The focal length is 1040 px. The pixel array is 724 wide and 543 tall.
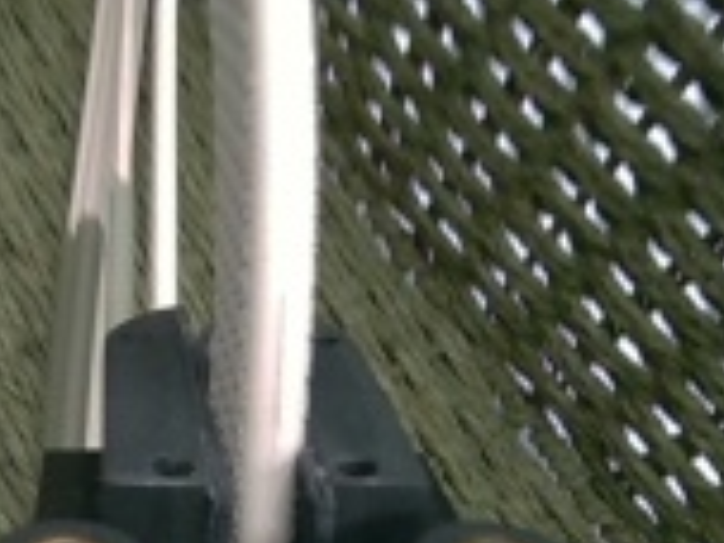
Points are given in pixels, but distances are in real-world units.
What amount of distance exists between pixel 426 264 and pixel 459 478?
55 millimetres

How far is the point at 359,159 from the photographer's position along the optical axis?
0.905 ft

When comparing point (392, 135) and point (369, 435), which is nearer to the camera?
point (369, 435)

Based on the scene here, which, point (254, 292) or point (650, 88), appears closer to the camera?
point (254, 292)

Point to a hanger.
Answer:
(250, 245)

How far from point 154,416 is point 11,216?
0.17 metres

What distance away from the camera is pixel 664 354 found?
22.1 cm

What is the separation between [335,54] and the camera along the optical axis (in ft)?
0.88

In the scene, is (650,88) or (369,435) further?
(650,88)

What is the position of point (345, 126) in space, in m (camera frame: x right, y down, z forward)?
(-0.006, -0.037, 0.276)

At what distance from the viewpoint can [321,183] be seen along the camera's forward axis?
0.28 m

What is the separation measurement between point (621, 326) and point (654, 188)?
32 millimetres

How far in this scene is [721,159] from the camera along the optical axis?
7.70 inches

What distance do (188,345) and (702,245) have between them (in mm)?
125

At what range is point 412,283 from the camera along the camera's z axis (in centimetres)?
27.0

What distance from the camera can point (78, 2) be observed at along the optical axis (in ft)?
0.93

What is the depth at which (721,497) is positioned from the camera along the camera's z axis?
0.22 meters

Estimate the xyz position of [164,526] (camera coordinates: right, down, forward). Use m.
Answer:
(-0.015, 0.020, 0.078)
